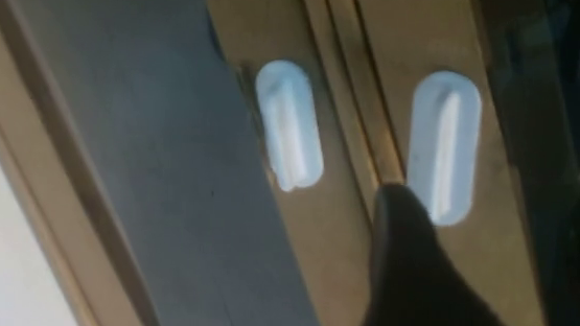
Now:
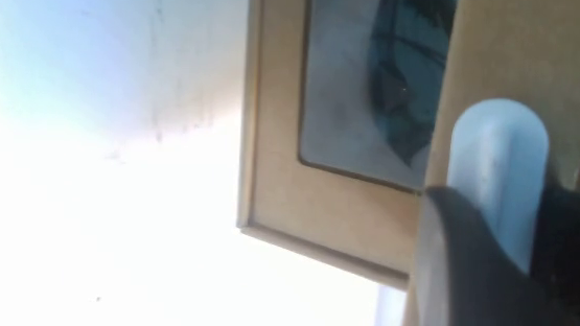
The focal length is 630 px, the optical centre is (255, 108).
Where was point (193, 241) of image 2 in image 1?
out of view
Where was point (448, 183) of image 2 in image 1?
moved
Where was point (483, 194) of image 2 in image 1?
moved
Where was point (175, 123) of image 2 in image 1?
out of view
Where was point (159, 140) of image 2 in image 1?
out of view
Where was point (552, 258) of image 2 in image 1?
on the gripper
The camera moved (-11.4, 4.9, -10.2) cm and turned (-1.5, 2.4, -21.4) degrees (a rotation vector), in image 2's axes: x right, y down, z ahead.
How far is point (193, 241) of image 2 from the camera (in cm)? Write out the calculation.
Match in image 1: out of view, so can't triangulate
Depth: about 32.7 cm
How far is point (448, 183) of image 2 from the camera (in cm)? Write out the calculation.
Match in image 1: it moved, so can't triangulate
Depth: about 11.4 cm
